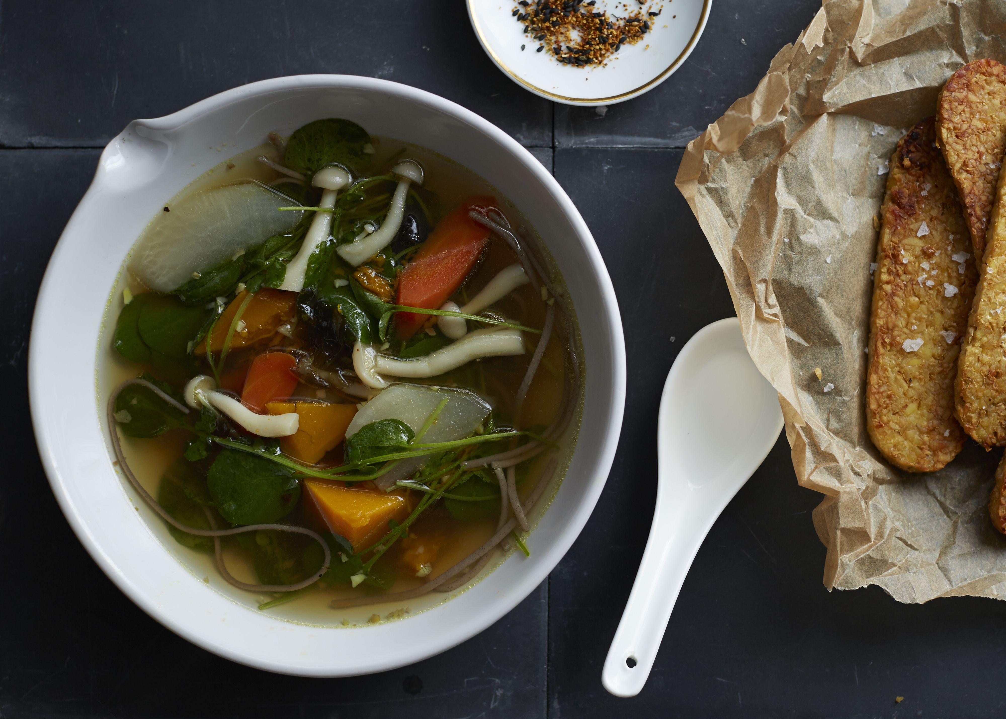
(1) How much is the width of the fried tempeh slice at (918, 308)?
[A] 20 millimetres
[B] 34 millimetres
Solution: B
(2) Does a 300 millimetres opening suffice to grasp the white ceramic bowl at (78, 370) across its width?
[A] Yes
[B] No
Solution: A
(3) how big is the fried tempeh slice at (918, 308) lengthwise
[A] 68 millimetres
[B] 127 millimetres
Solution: B
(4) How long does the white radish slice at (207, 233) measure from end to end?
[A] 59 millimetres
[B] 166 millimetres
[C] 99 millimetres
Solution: A
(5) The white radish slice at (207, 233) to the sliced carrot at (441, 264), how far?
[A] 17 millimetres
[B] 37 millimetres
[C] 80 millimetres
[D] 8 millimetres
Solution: C
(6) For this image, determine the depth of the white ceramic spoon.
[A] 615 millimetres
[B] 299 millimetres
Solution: B
